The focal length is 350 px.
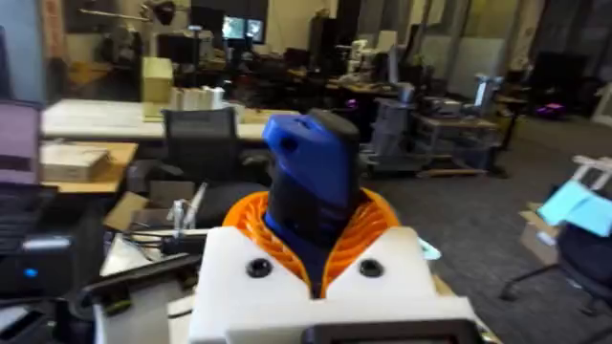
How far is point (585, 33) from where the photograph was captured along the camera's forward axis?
4.697m

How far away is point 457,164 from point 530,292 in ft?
7.740

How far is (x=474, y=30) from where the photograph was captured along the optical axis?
4.695m

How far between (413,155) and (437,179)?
41.5 cm

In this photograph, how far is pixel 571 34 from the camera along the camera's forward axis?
15.552ft

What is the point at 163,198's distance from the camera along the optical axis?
4.599ft

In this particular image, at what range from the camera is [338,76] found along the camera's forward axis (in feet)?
14.369

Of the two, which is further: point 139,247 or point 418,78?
point 418,78

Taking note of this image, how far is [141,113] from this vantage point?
2.338 meters

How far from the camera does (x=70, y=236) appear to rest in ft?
3.879

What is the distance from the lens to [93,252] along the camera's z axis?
1.337m

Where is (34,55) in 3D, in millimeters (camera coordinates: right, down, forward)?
(-2092, -847, 2656)

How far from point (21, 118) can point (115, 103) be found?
1711 millimetres

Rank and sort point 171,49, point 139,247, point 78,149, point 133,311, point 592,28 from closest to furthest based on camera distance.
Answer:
1. point 133,311
2. point 139,247
3. point 78,149
4. point 171,49
5. point 592,28

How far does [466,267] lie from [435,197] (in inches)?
47.92

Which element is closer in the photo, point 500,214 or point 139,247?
point 139,247

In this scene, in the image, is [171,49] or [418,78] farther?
[418,78]

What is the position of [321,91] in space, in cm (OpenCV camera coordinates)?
(13.8, -90.6, 417.6)

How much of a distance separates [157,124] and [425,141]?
10.200ft

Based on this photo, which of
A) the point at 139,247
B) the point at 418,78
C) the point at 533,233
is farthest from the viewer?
the point at 418,78

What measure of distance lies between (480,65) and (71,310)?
5.229 meters

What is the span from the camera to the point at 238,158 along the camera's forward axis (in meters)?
1.970

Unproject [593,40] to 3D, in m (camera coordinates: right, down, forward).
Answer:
(3.800, -1.702, 4.692)
